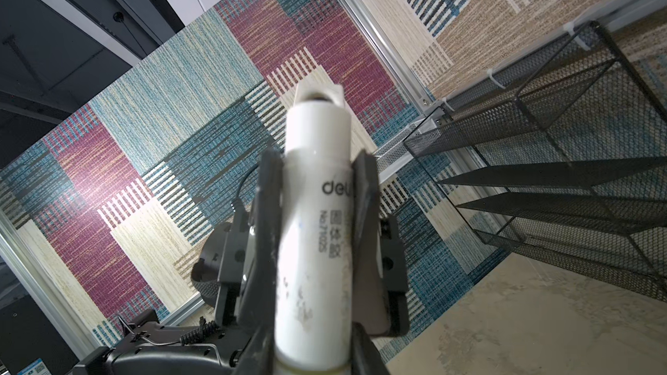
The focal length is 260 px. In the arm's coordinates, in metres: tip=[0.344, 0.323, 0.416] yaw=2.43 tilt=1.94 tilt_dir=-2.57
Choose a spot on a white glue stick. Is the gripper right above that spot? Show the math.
White glue stick: pixel (315, 261)
Going straight down, the gripper lands at: (307, 339)
Offset right in the image ≈ 0.019 m
Offset up in the image ≈ -0.016 m, after correcting for the viewing angle (in raw pixels, the point is above the landing spot)
Image right, in the arm's axes = (cos(yaw), sin(yaw)) = (cos(2.43), sin(2.43)) = (-0.757, 0.653)
Image up, in the arm's axes = (-sin(yaw), cos(yaw)) = (-0.653, -0.757)
Move = offset right × image right + offset up × image up = 0.019 × (-0.757, 0.653) + (-0.016) × (-0.653, -0.757) = (-0.004, 0.025) m
Target = tip + move = (0.344, 0.323) + (-0.004, 0.025) = (0.340, 0.348) m
Length of the move = √((-0.004)² + 0.025²) = 0.025 m
Lined up (within 0.02 m)? 0.025 ≥ 0.02, so no
